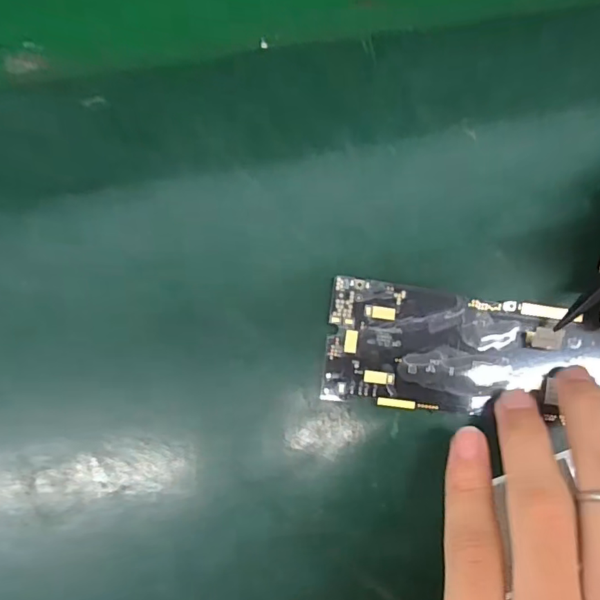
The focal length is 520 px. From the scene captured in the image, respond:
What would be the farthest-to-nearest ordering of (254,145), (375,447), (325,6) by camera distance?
(325,6), (254,145), (375,447)

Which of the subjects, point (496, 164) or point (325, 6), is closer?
point (496, 164)

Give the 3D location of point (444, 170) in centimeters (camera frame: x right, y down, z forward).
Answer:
(5.5, -4.7, 19.9)

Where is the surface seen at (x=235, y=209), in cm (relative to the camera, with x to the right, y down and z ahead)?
(-2.1, -3.0, 20.8)

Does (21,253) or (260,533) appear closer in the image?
(260,533)

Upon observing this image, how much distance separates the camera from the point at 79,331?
0.679 feet

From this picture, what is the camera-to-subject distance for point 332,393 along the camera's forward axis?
0.189m

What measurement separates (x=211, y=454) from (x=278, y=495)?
30mm

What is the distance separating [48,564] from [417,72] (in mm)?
223

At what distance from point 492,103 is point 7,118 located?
17.1 cm

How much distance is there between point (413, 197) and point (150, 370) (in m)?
0.116

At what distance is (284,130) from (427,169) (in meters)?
0.054

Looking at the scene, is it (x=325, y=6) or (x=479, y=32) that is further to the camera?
(x=325, y=6)

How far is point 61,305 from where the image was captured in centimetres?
20.9

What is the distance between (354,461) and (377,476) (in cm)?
1.1

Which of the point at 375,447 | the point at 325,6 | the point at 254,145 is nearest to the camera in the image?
the point at 375,447

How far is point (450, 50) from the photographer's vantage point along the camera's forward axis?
204 mm

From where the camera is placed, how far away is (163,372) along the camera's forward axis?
0.667 feet

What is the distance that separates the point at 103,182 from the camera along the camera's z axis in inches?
8.38

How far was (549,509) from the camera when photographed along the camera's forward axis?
0.126 metres

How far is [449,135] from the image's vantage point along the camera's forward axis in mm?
200

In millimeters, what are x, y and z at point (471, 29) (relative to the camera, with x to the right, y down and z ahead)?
(66, -98, 206)

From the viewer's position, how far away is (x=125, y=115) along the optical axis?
0.215 meters
